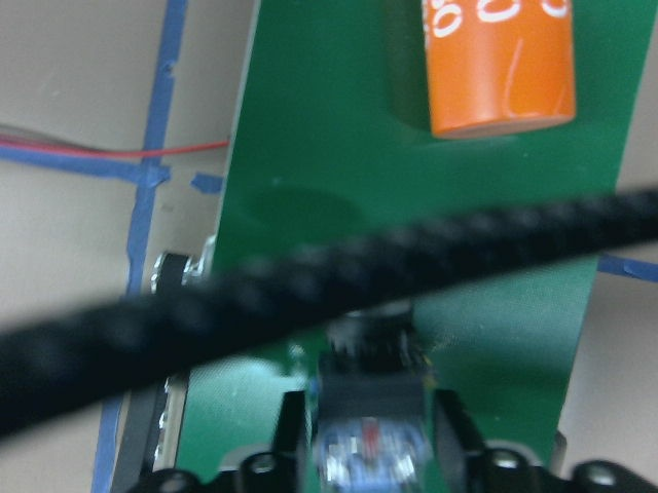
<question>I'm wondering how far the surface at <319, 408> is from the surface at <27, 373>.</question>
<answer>8 centimeters.</answer>
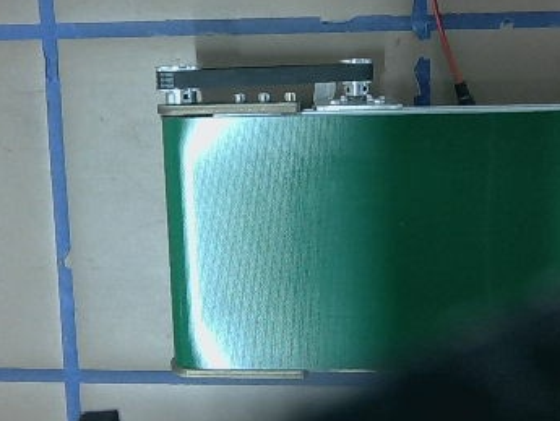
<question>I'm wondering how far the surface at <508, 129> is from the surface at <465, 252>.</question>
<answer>7 centimeters.</answer>
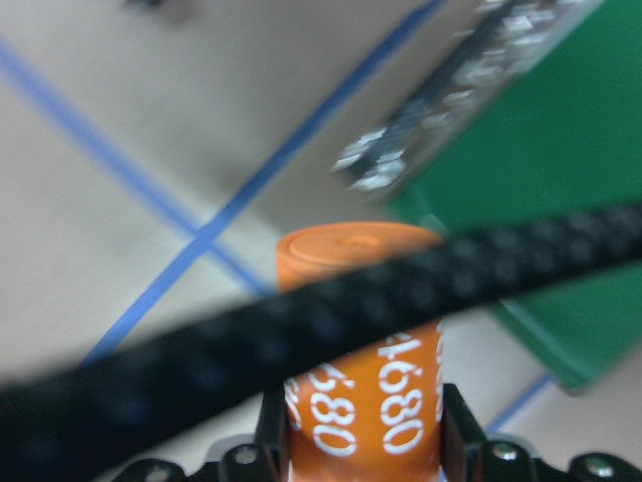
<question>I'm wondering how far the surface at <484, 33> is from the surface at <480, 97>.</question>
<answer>4 centimeters.</answer>
